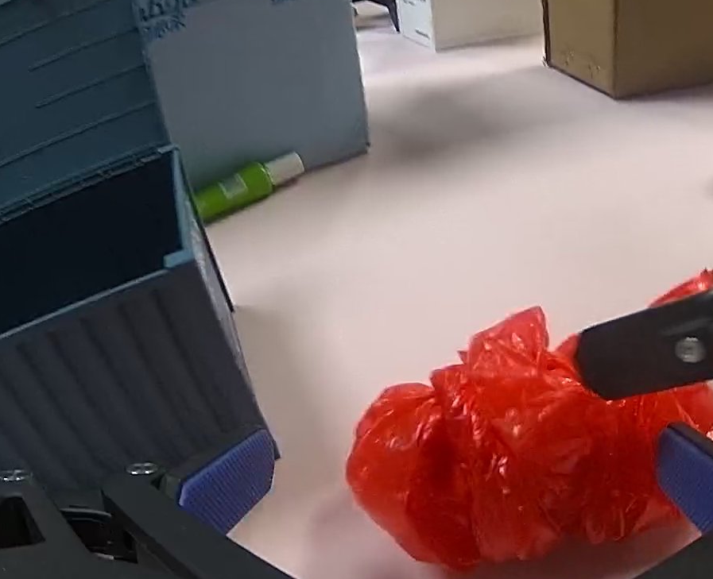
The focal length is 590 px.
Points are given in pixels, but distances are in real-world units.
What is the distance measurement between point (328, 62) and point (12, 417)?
302mm

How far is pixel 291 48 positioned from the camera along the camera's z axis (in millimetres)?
372

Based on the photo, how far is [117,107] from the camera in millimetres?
250

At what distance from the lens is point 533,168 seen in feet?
1.235

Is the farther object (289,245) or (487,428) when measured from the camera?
(289,245)

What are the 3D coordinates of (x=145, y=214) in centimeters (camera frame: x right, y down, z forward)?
(-10.0, -3.5, 26.7)

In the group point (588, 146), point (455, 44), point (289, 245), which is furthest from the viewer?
point (455, 44)

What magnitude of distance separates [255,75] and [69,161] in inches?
6.44

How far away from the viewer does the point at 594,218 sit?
31.8 centimetres

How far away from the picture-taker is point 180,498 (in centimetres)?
10.1

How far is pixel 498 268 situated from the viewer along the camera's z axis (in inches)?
11.65

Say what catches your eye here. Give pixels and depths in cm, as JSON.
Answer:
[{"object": "pink desk", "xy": [547, 175], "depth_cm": 36.6}, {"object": "crumpled red plastic bag", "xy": [531, 437], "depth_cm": 13.6}]

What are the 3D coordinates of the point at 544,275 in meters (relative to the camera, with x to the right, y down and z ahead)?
(0.093, -0.007, 0.286)

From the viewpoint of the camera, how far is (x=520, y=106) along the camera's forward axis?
1.533ft

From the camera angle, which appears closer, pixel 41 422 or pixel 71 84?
pixel 41 422

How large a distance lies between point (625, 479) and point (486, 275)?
0.163m

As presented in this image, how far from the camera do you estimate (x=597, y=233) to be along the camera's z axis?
0.304 meters

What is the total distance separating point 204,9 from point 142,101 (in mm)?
126
